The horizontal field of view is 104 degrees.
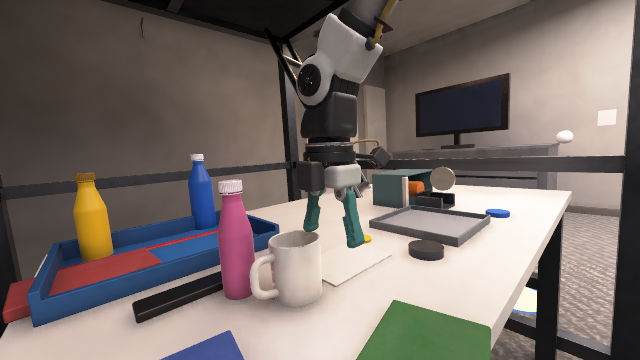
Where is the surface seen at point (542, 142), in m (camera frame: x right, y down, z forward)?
(2.935, -0.495, 3.328)

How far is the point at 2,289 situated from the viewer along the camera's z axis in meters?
1.185

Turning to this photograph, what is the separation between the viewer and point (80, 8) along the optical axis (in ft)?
6.832

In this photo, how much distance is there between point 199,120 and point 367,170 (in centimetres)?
289.5

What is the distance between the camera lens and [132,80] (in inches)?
91.74

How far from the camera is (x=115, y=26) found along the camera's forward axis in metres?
2.234

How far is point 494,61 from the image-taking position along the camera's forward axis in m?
3.606

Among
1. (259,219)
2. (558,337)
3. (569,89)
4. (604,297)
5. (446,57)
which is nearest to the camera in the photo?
(259,219)

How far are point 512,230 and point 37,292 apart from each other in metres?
0.886

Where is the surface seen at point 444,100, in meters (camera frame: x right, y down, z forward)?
(1.641, -1.048, 3.326)

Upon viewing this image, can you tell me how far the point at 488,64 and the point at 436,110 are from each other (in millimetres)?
1165

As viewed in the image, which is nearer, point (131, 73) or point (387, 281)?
point (387, 281)

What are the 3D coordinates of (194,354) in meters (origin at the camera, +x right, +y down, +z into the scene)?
(-0.122, 0.169, 0.245)

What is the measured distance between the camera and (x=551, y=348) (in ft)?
3.384

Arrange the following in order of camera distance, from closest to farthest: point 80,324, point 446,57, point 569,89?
1. point 80,324
2. point 569,89
3. point 446,57

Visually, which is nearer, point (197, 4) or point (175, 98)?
point (197, 4)

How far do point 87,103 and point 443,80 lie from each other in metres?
4.580

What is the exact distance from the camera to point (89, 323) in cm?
34.8

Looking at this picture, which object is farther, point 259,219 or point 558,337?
point 558,337

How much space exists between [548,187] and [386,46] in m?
3.225

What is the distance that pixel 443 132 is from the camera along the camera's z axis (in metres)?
3.386

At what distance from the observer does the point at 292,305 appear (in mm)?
352

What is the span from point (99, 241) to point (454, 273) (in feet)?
2.398
